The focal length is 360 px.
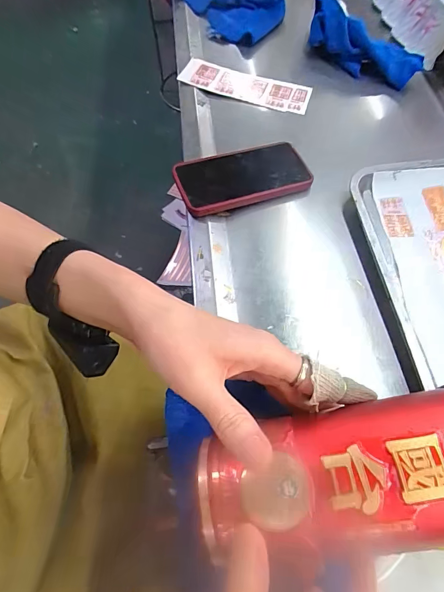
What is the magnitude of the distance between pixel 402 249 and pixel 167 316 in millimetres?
323

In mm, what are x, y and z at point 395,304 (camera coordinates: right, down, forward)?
(182, 10, 362)

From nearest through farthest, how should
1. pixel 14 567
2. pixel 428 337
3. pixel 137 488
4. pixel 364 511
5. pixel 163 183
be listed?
pixel 364 511, pixel 14 567, pixel 137 488, pixel 428 337, pixel 163 183

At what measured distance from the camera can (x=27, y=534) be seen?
0.907 feet

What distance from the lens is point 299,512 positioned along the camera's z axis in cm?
18.4

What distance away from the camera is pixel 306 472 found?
7.48 inches

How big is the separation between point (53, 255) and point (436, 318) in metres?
0.388

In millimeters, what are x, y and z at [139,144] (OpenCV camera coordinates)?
(-359, -666, 1603)

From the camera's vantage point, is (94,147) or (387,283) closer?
(387,283)

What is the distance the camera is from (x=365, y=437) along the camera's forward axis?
197 millimetres

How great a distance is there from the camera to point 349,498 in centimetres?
18.0

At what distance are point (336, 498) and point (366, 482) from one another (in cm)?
1.8

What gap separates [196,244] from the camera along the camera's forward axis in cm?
41.0

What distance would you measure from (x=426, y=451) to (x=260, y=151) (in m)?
0.401

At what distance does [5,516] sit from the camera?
0.899 feet

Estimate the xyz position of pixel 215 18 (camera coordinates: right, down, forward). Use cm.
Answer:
(-1.0, -52.9, 69.0)

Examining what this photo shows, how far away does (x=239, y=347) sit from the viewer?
0.218 m

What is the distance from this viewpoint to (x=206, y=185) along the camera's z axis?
0.445 m

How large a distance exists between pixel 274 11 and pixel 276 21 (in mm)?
59

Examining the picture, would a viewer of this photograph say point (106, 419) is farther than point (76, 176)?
No

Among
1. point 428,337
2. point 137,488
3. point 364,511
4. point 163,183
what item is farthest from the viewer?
point 163,183

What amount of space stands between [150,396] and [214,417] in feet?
0.663

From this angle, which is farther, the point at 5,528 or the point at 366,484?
the point at 5,528
